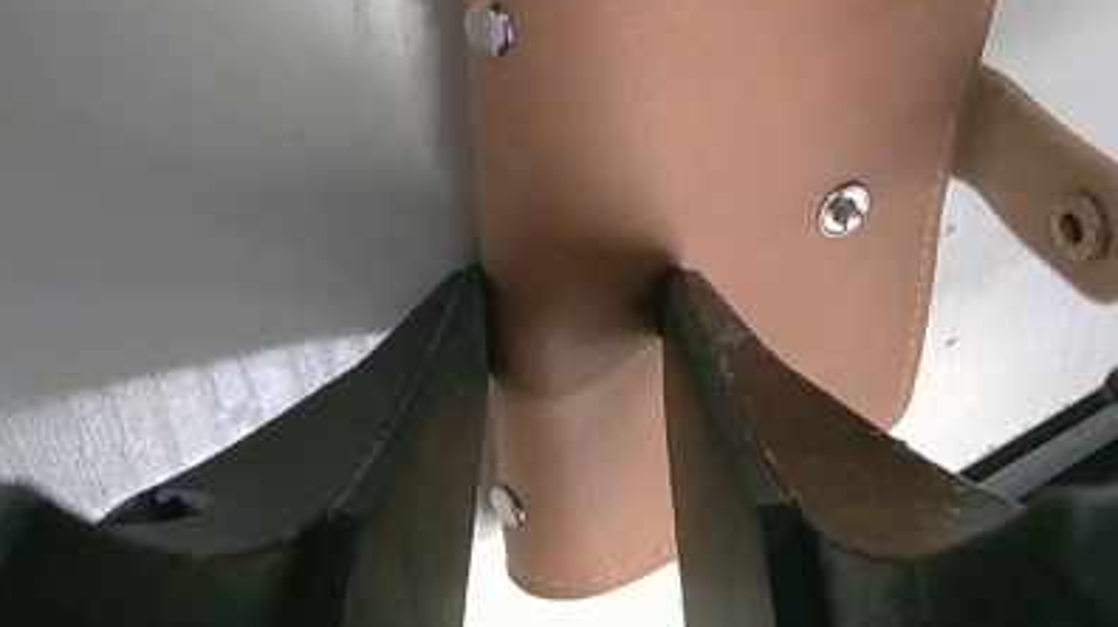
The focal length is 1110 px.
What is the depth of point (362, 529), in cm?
6.8
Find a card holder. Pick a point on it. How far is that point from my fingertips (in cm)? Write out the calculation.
Where the fingertips would meet: at (571, 292), depth: about 14.9 cm
Card holder: at (746, 91), depth: about 13.9 cm
Forward = object depth - fingertip depth = 13.9 - 14.9 = -1.0 cm
Right of the fingertips: about 2.2 cm
Down from the fingertips: about -2.6 cm
Distance = sqrt(forward^2 + right^2 + down^2) = sqrt((-1.0)^2 + 2.2^2 + (-2.6)^2) = 3.5 cm
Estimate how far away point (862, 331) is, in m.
0.179
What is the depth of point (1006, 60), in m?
0.196
